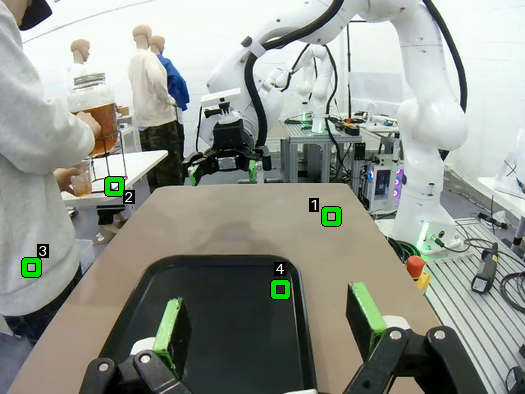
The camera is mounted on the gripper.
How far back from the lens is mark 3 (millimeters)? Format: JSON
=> {"estimate_mm": 409}
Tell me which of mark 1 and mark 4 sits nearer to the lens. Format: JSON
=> {"estimate": "mark 4"}
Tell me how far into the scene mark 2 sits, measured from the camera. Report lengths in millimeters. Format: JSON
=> {"estimate_mm": 880}
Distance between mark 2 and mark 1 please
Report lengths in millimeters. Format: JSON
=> {"estimate_mm": 678}
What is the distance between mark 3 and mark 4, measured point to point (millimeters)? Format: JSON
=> {"estimate_mm": 447}
